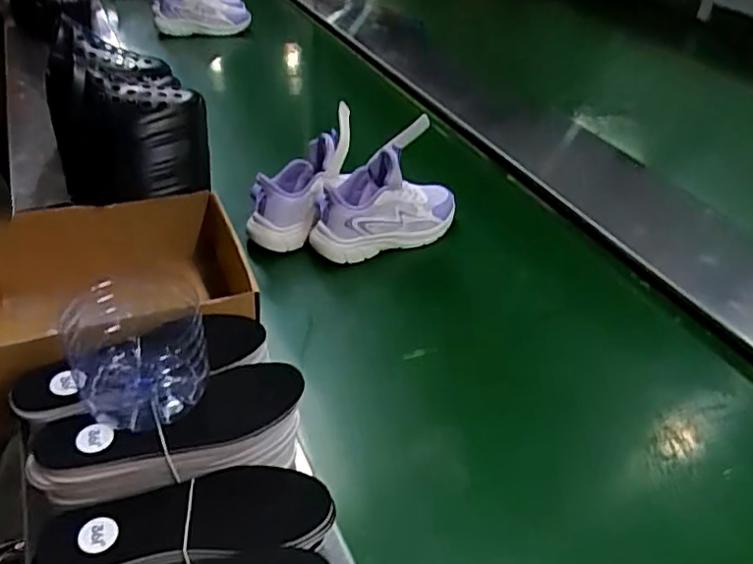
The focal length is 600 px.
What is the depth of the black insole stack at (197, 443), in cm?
50.9
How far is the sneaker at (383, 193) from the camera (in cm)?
87.3
